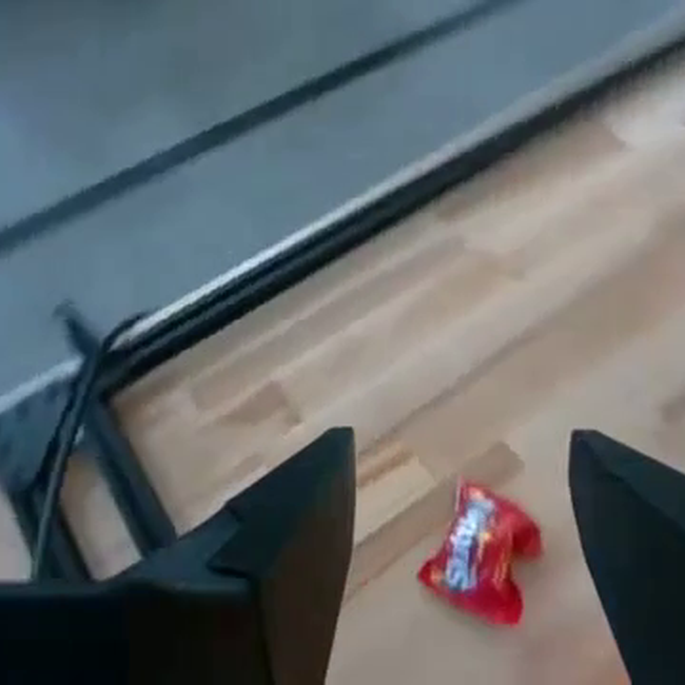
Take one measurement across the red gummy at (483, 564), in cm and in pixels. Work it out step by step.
Real span ~ 6.7 cm
Endpoints: (463, 609), (513, 502)
Span in pixels = sqrt((513 - 463)**2 + (609 - 502)**2) = 118 px
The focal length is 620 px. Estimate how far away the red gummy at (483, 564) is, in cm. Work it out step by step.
Distance = focal length * real span / span in pixels = 620 * 6.7 / 118 = 35.2 cm
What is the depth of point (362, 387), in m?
0.42
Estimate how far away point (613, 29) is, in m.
1.84
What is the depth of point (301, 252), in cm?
46.3
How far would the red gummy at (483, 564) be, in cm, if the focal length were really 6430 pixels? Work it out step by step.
Distance = focal length * real span / span in pixels = 6430 * 6.7 / 118 = 365.1 cm
